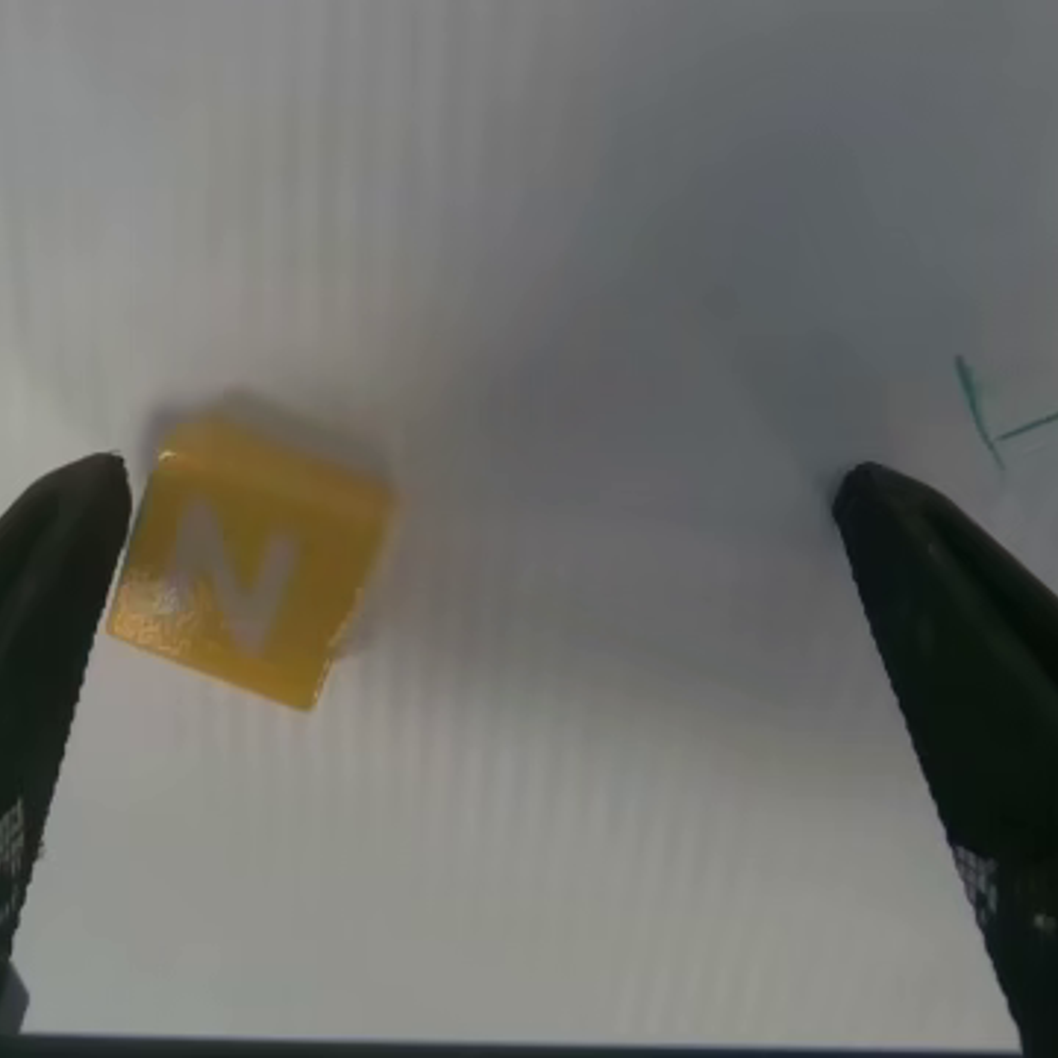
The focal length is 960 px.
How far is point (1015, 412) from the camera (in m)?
0.12
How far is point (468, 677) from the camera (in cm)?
14.0
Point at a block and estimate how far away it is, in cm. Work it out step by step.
Pixel: (257, 539)
Endpoints: (201, 671), (291, 447)
Size in pixels = √((291 - 201)² + (671 - 447)²) = 241 px
Real size ≈ 3.1 cm
Depth = focal length · real size / size in pixels = 960 · 3.1 / 241 = 12.3 cm
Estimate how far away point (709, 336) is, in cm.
12.0
